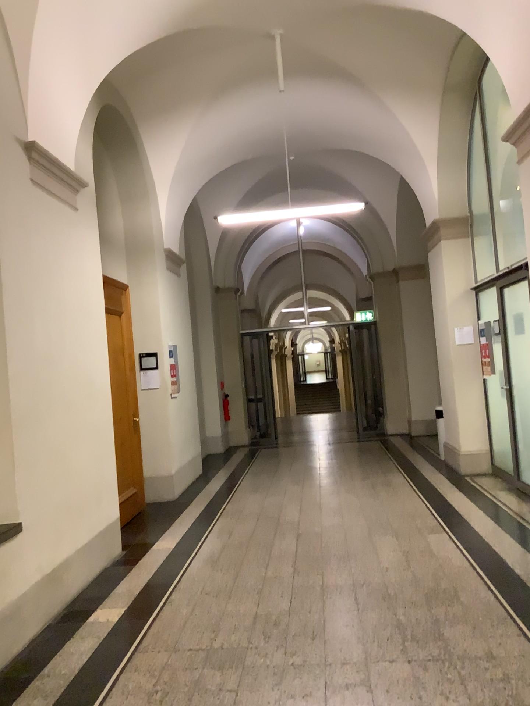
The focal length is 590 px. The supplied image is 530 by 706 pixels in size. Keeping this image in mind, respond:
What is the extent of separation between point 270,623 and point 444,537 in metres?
1.86

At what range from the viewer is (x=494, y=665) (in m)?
2.72

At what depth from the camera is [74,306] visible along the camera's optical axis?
436 centimetres

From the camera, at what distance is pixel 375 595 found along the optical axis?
142 inches

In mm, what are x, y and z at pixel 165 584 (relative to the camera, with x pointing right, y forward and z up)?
(-673, 4051, -1642)

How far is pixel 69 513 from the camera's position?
4.00 m

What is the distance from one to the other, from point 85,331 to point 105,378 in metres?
0.53

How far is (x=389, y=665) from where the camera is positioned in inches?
110

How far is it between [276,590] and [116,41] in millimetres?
4319

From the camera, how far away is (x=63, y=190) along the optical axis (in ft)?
14.2

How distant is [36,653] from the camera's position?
126 inches

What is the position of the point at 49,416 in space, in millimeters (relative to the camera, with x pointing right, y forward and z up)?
(-1381, 3814, -459)

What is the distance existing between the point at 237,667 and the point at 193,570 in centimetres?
145

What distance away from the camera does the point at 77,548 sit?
4098 mm

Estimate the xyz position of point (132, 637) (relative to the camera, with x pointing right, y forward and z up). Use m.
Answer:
(-0.73, 3.30, -1.63)

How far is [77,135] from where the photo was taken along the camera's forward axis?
450cm

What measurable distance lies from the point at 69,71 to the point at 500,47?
307 centimetres
